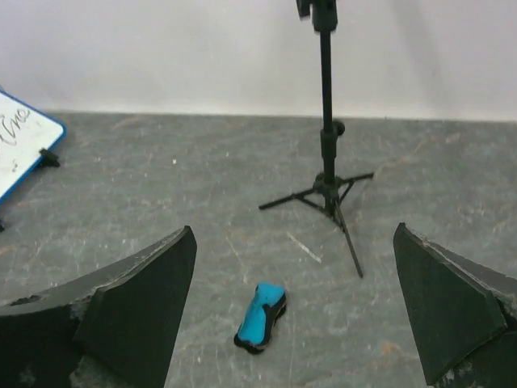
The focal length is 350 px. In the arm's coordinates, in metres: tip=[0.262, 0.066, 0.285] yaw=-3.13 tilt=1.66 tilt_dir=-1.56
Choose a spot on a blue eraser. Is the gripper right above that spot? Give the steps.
Blue eraser: pixel (265, 309)
Going straight down, the gripper lands: below the image
Gap right in the image ≈ -0.060 m
Gap up in the image ≈ 0.092 m
Image right, in the arm's axes = (cos(yaw), sin(yaw)) = (cos(-3.13), sin(-3.13)) = (-1.000, -0.012)
Image up, in the arm's axes = (-sin(yaw), cos(yaw)) = (0.012, -1.000)
Move = gap right × image right + gap up × image up = -0.060 × (-1.000, -0.012) + 0.092 × (0.012, -1.000) = (0.061, -0.091) m
Goal = tip + move = (0.262, 0.066) + (0.061, -0.091) = (0.323, -0.025) m
Length of the move = √(0.061² + (-0.091)²) = 0.110 m
Lined up (within 0.02 m)? 0.110 ≥ 0.02, so no
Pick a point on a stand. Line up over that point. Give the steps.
Stand: pixel (331, 131)
Going straight down, the gripper lands: below the image
Gap right in the image ≈ 0.029 m
Gap up in the image ≈ 0.242 m
Image right, in the arm's axes = (cos(yaw), sin(yaw)) = (cos(-3.13), sin(-3.13)) = (-1.000, -0.012)
Image up, in the arm's axes = (-sin(yaw), cos(yaw)) = (0.012, -1.000)
Move = gap right × image right + gap up × image up = 0.029 × (-1.000, -0.012) + 0.242 × (0.012, -1.000) = (-0.026, -0.242) m
Goal = tip + move = (0.262, 0.066) + (-0.026, -0.242) = (0.236, -0.176) m
Length of the move = √((-0.026)² + (-0.242)²) = 0.243 m
Lined up before moving (within 0.02 m)? 0.243 ≥ 0.02, so no
